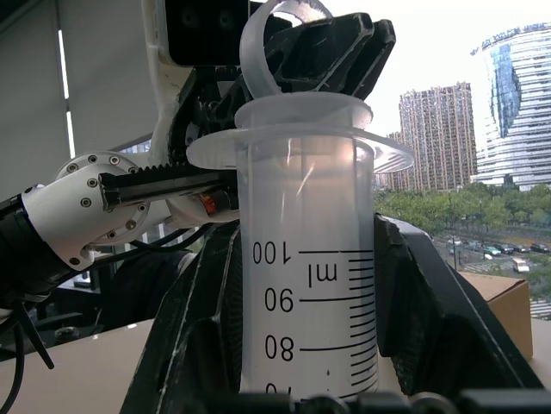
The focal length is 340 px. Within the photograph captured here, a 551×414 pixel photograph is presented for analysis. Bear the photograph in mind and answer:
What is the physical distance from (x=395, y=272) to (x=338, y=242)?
0.044 ft

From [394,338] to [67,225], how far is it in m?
0.181

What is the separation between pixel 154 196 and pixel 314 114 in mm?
71

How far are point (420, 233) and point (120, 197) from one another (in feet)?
0.316

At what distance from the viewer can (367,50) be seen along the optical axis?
8.3cm

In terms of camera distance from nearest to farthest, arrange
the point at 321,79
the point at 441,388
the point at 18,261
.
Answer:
1. the point at 441,388
2. the point at 321,79
3. the point at 18,261

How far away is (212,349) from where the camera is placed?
0.202ft

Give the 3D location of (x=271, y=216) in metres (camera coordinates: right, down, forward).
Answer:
(0.000, 0.002, 0.079)

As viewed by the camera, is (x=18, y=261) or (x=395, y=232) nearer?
(x=395, y=232)

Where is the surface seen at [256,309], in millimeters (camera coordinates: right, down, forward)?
(-3, 24, 78)

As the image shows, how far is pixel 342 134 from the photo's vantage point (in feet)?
0.253

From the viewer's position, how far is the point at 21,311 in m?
0.205

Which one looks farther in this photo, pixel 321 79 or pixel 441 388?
pixel 321 79

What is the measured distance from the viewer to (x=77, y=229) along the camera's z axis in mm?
191

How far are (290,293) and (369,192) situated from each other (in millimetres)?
31

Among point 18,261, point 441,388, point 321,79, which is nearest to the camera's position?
point 441,388

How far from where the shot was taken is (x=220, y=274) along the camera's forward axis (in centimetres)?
7.0

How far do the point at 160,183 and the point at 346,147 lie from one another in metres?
0.071

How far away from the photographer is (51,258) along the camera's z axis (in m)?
0.191

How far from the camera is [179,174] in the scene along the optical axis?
0.123 meters

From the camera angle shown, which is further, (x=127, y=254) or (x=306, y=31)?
(x=127, y=254)

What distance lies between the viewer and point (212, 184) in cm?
12.8

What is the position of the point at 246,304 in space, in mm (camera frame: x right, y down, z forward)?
(-6, 23, 79)
